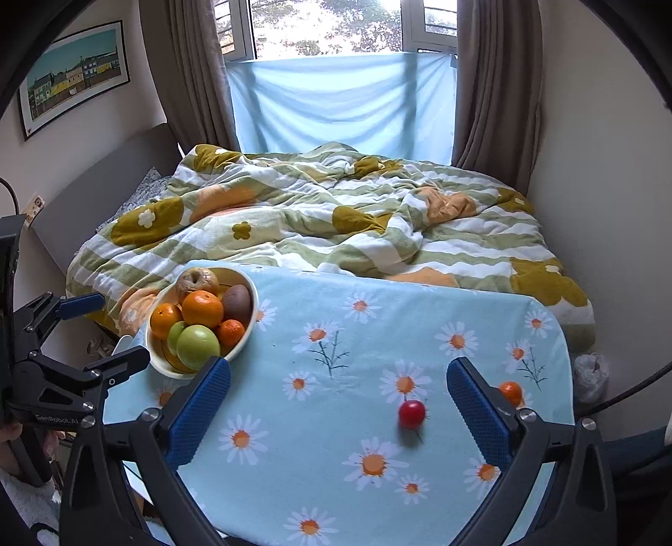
**From this vantage point, how far off is point (136, 223)? Measure in inches.**
29.4 inches

**does point (415, 301) sit further than 40 inches away from the lens
Write 1 for yes and 0 for no.**
0

**Compute the depth of point (172, 414) in camera coordinates. Measure in inches.**
2.6 inches

